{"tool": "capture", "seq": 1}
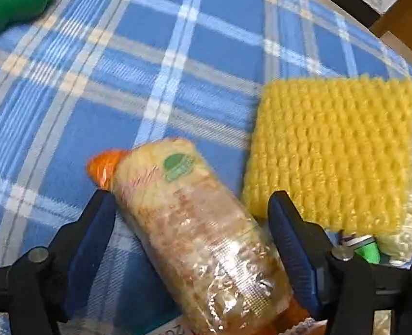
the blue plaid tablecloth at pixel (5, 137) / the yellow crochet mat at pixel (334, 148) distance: 156 millimetres
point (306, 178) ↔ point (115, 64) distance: 117 millimetres
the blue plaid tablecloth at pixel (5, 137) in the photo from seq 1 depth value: 120 millimetres
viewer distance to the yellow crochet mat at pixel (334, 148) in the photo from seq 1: 127 millimetres
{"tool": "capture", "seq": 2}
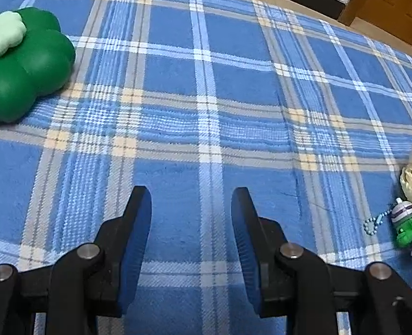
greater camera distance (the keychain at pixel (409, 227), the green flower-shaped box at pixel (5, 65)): the keychain
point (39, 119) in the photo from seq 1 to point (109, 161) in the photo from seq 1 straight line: 44 millimetres
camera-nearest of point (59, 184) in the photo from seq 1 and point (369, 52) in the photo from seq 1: point (59, 184) in the photo from seq 1
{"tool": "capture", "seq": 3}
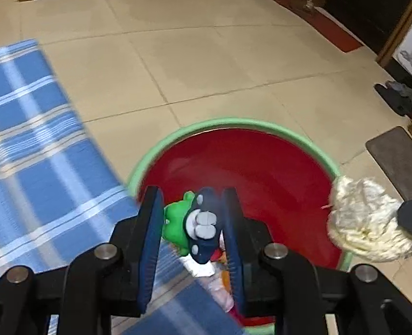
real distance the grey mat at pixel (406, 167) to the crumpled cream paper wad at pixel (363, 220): 1447 millimetres
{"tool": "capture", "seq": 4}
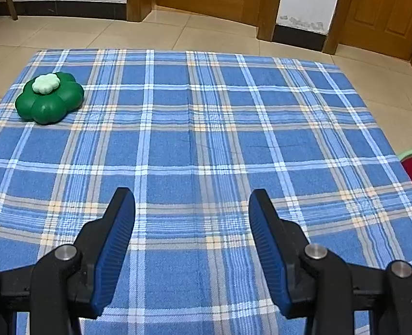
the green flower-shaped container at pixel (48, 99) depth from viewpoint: 327 millimetres
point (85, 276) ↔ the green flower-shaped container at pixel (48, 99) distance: 322 millimetres
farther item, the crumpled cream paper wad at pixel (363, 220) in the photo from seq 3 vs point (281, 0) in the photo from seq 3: point (281, 0) in the photo from seq 3
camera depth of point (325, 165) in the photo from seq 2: 188 millimetres
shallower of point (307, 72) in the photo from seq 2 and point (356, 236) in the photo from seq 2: point (356, 236) in the photo from seq 2
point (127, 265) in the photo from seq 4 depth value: 241 millimetres
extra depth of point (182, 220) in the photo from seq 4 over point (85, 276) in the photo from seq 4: 203 millimetres
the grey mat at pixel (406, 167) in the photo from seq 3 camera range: 1276 millimetres
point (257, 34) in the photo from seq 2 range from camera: 242 millimetres
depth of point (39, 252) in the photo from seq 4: 234 millimetres
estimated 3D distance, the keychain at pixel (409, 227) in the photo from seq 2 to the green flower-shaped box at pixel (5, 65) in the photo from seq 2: 263 millimetres
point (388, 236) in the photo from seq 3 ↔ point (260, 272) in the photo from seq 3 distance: 134 millimetres
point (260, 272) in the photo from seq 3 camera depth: 79 millimetres
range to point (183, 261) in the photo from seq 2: 137 millimetres
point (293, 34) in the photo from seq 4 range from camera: 1710 millimetres
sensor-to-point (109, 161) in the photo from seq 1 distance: 129 millimetres
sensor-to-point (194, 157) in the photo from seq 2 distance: 166 millimetres
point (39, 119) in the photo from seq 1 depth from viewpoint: 129 millimetres
